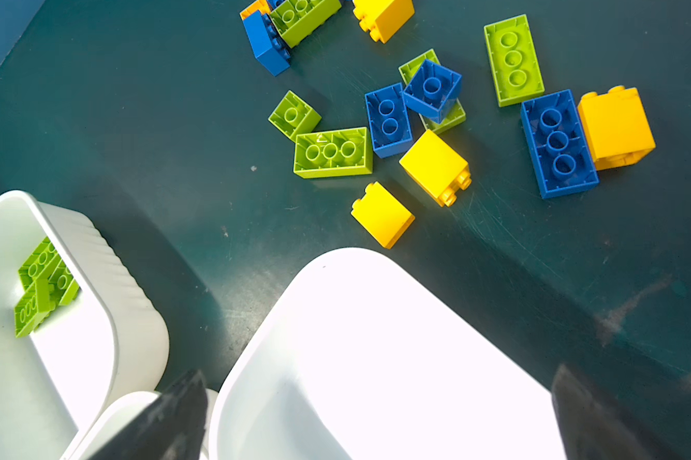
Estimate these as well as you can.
Query: With scissors working down from the picture's top, which of the yellow brick near (433, 164) or the green brick near (516, 71) do they reach first?
Result: the green brick
Query: Answer false or true: the blue studded plastic brick near (392, 138) is to the left of the green brick near (516, 71).
Result: true
Query: If x increases rightward in the image, is the image x of the green brick near (516, 71) minus the image x of the blue studded plastic brick near (392, 138) negative or positive?
Result: positive
